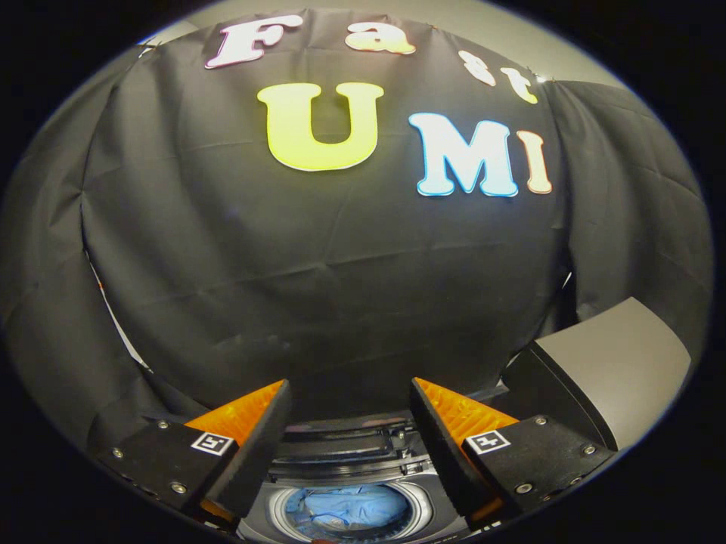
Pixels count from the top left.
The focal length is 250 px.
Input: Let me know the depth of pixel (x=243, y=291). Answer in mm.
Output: That's 554 millimetres.
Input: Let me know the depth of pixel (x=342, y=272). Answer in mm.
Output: That's 647 millimetres.
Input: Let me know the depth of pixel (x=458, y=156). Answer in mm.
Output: That's 623 millimetres.
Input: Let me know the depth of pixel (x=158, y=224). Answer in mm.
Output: That's 394 millimetres.
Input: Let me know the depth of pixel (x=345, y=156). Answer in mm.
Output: That's 564 millimetres.
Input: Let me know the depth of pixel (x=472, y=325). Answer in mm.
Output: That's 816 millimetres.
